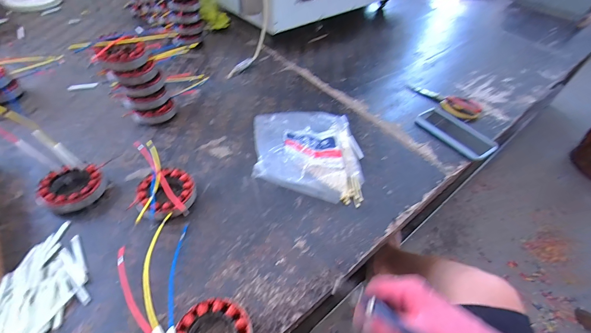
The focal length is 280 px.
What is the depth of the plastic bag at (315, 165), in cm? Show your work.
Edges: (252, 172), (362, 172)
Physical size ~ 21.8 cm
Apparent size = 362 - 252 = 110 px
Distance = focal length * physical size / apparent size = 280 * 21.8 / 110 = 55.5 cm
